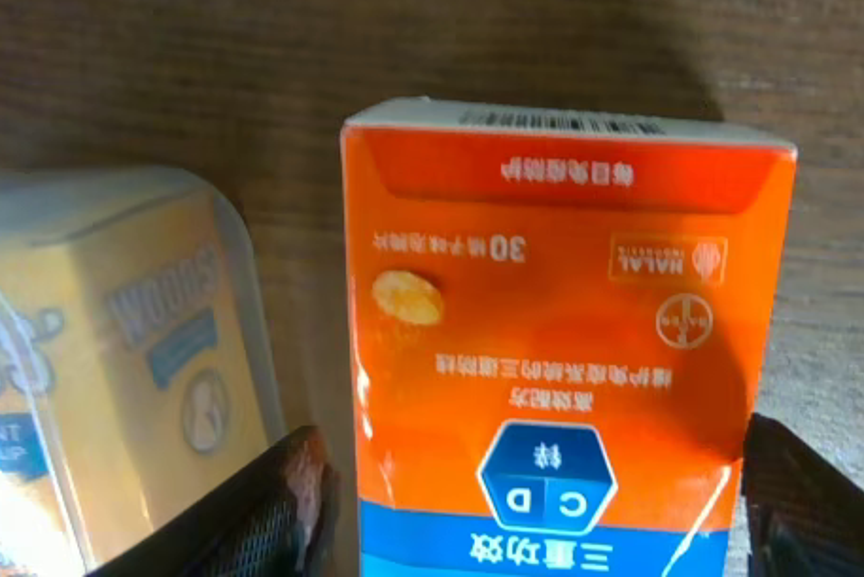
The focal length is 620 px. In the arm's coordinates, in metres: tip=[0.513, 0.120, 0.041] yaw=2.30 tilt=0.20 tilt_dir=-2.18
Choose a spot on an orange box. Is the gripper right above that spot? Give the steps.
Orange box: at (564, 369)
Going straight down, the gripper lands at: (511, 435)
Error right in the picture ≈ 0.009 m
Error up in the picture ≈ 0.013 m
Picture right, in the arm's axes = (cos(yaw), sin(yaw)) = (cos(2.30), sin(2.30)) = (-0.666, 0.746)
Picture up, in the arm's axes = (-sin(yaw), cos(yaw)) = (-0.746, -0.666)
Move = error right × picture right + error up × picture up = 0.009 × (-0.666, 0.746) + 0.013 × (-0.746, -0.666) = (-0.016, -0.002) m
Target = tip + move = (0.513, 0.120) + (-0.016, -0.002) = (0.497, 0.118) m
Distance to move = √((-0.016)² + (-0.002)²) = 0.016 m
Lined up (within 0.02 m)? 0.016 < 0.02, so yes
